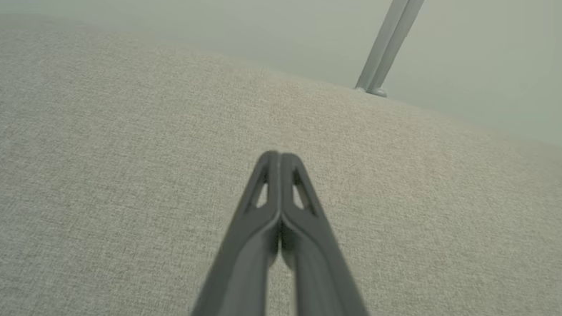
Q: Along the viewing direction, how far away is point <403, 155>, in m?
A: 0.339
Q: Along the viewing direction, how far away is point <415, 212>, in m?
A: 0.279
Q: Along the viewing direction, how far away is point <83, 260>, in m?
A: 0.182
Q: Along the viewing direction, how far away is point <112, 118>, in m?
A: 0.269
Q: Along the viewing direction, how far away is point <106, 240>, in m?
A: 0.193
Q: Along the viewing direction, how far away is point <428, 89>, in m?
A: 0.799
